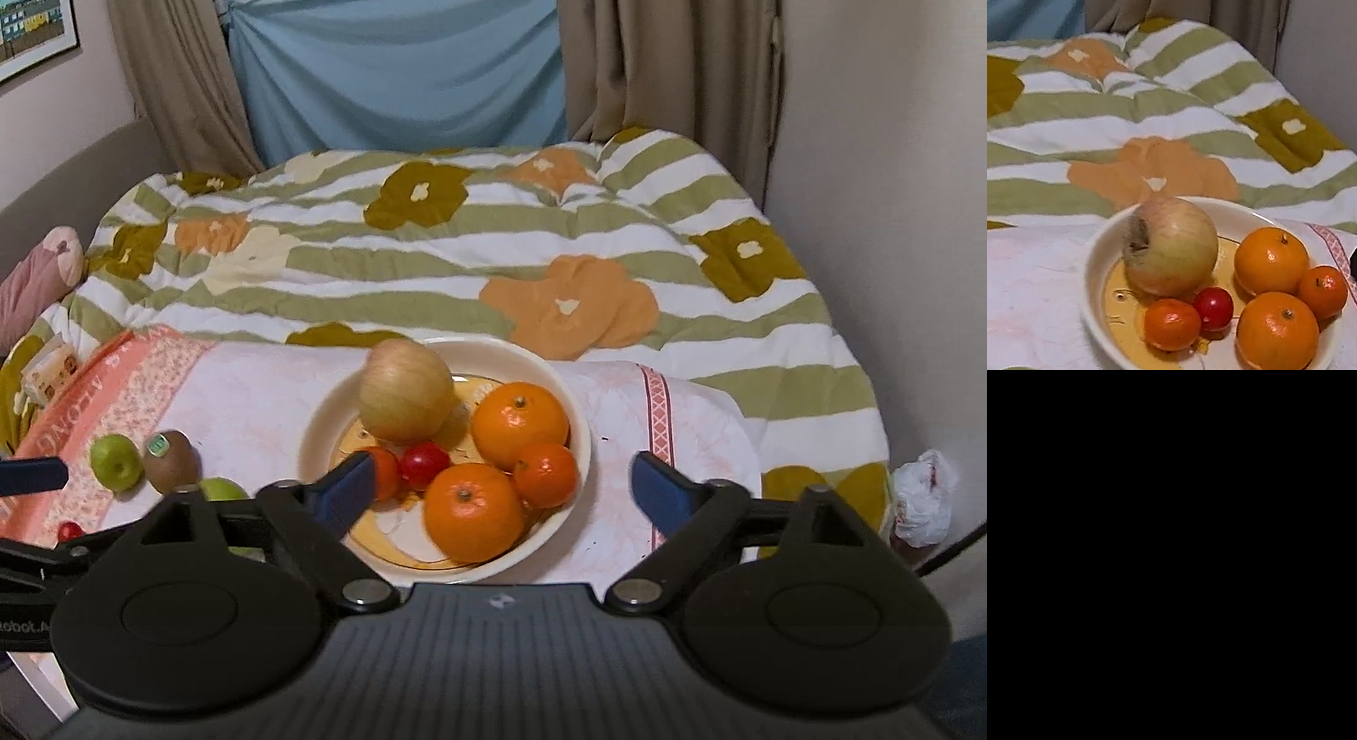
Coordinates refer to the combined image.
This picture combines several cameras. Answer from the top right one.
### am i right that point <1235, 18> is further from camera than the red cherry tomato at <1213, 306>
Yes

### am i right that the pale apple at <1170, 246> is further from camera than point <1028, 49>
No

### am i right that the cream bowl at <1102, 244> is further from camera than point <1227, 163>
No

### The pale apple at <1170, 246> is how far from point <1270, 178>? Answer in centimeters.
I get 55.7 cm.

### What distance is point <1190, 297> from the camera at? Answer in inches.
It's about 13.7 in away.

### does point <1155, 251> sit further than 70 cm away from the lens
No

